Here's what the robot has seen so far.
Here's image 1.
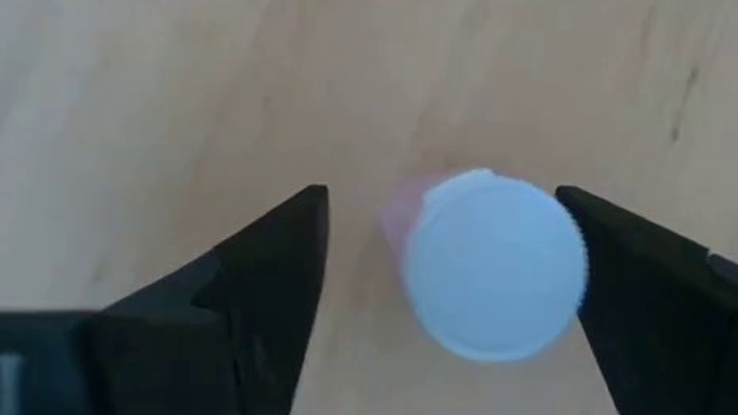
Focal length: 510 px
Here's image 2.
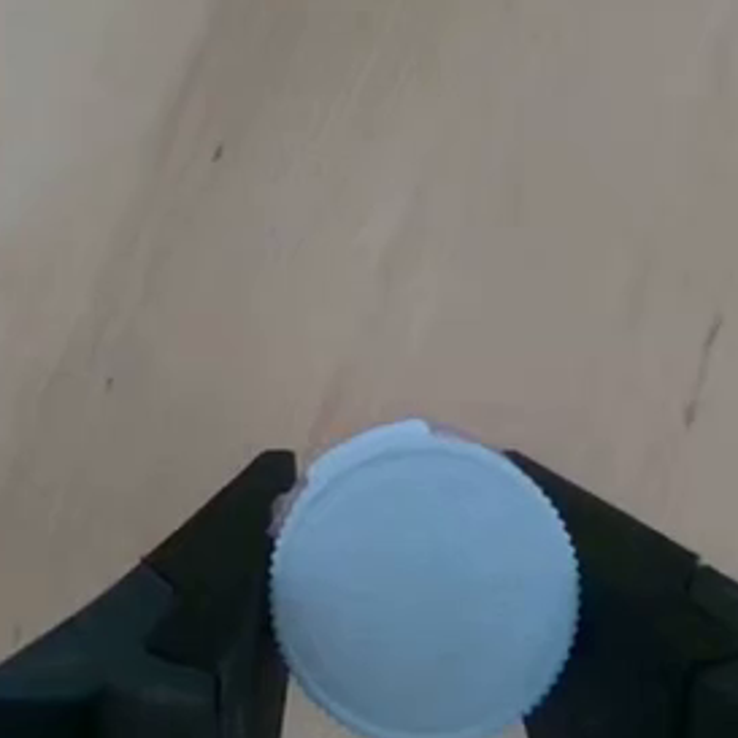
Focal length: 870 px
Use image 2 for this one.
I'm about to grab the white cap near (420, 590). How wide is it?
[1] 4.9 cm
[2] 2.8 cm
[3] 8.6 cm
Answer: [2] 2.8 cm
